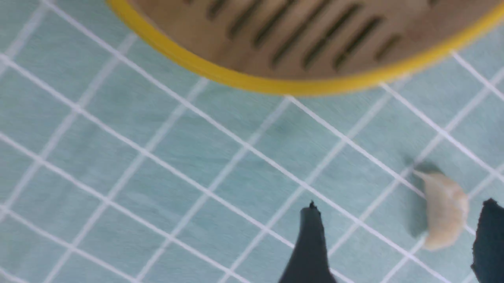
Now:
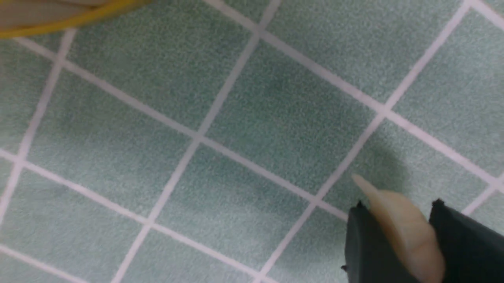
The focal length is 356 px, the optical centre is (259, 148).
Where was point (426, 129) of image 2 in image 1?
[462, 142]
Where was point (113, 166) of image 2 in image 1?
[294, 151]
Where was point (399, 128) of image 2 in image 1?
[449, 141]
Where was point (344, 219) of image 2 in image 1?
[413, 190]
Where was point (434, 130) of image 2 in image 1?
[466, 143]
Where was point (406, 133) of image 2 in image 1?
[452, 144]
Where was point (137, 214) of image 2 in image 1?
[300, 179]
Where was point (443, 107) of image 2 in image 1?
[472, 132]
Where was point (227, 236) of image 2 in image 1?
[347, 196]
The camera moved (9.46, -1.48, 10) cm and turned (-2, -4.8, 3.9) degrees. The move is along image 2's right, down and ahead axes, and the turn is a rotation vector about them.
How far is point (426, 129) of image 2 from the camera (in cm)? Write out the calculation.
Match in image 1: (462, 142)
Lens distortion: small
Without the rotation = (462, 142) rotated by (2, 4.8, -3.9) degrees = (503, 113)
Disparity in x = 503 - 426 = 77 px
Pixels from centre = 503 - 259 = 244 px
Depth = (focal length * move right - pixels from centre * move ahead) / disparity = (356 * 9.46 - 244 * 10) / 77 = (3367.76 - 2440) / 77 = 927.76 / 77 = 12.0 cm
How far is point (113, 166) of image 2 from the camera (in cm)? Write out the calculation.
Match in image 1: (294, 151)
Lens distortion: small
Without the rotation = (294, 151) rotated by (2, 4.8, -3.9) degrees = (324, 135)
Disparity in x = 324 - 113 = 211 px
Pixels from centre = 324 - 259 = 65 px
Depth = (focal length * move right - pixels from centre * move ahead) / disparity = (356 * 9.46 - 65 * 10) / 211 = (3367.76 - 650) / 211 = 2717.76 / 211 = 12.9 cm
